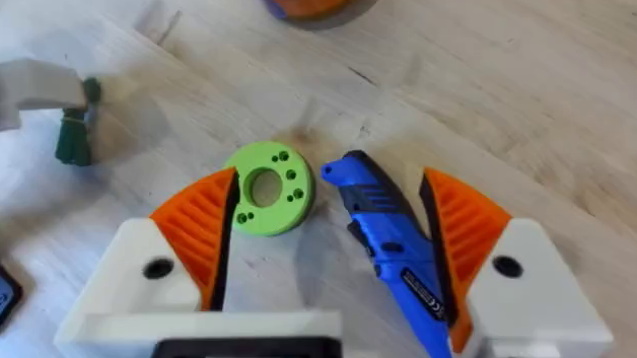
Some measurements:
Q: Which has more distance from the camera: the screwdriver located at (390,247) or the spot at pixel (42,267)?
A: The more distant is the spot at pixel (42,267).
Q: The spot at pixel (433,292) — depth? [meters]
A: Somewhere near 0.26 meters.
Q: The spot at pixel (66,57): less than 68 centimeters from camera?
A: yep
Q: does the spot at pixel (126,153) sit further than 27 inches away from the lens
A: nope
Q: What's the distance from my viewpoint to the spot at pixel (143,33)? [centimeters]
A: It's 43 centimeters away.
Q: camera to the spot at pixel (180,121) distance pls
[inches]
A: The camera is 15 inches from the spot at pixel (180,121).
